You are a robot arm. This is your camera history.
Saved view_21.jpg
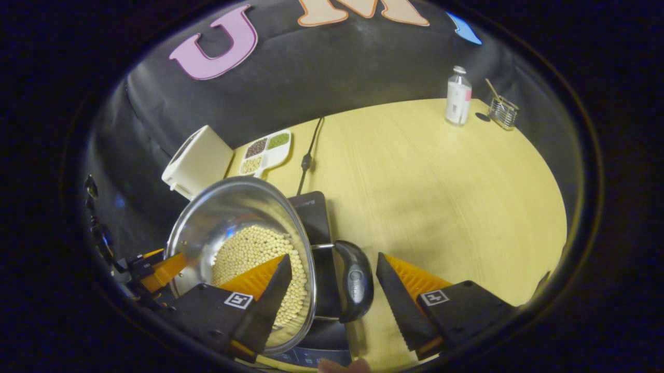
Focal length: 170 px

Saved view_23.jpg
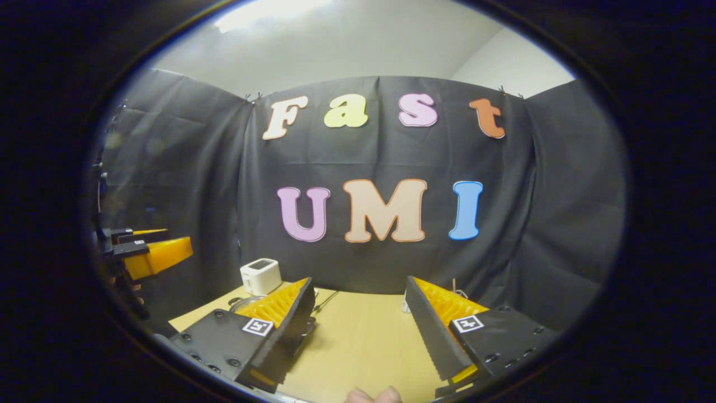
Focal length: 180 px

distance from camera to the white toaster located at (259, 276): 0.668 metres.
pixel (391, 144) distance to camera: 0.800 metres.
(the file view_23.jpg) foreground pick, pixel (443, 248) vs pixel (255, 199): Pixel (443, 248).
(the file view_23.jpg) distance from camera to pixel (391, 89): 0.804 metres.
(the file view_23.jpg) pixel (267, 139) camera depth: 0.907 metres.
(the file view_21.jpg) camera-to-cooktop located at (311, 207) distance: 0.234 metres.
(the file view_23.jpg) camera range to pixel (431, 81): 0.768 metres.
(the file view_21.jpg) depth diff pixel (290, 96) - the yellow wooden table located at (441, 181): 0.129 metres.
